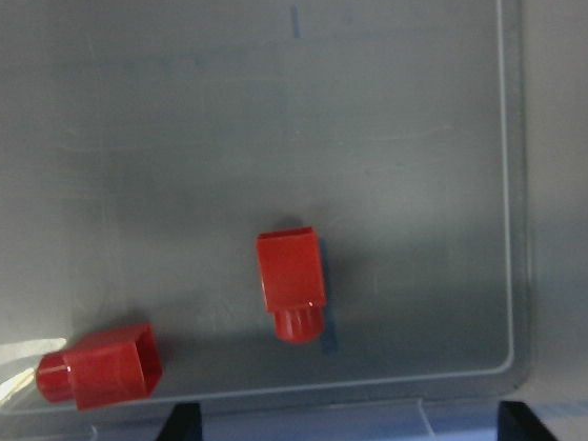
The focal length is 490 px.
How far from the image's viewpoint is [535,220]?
0.916ft

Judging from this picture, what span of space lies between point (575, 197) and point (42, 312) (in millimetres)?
313

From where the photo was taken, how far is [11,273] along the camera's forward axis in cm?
27.6

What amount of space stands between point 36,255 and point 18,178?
0.043m

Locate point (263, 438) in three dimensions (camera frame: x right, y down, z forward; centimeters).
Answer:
(-1.7, 12.3, 27.2)

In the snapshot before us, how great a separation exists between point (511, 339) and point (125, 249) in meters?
0.231

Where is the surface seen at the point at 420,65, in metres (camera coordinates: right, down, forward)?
(0.071, -0.086, 0.271)

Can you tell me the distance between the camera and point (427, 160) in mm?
275

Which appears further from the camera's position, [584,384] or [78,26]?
[584,384]

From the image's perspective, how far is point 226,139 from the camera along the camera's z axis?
27.2cm

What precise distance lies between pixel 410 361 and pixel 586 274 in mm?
117

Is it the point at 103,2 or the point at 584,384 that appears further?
the point at 584,384

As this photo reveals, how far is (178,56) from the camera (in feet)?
0.880

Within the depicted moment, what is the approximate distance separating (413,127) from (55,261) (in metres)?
0.214

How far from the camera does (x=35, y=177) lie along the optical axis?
0.892 feet

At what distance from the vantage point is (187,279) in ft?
0.912

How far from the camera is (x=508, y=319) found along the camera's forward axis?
0.284 meters

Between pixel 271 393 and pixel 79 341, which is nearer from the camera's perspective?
pixel 79 341

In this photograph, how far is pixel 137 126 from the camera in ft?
0.888

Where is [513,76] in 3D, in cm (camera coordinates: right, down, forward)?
(12.5, -8.2, 27.2)

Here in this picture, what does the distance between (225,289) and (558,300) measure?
19.7 cm
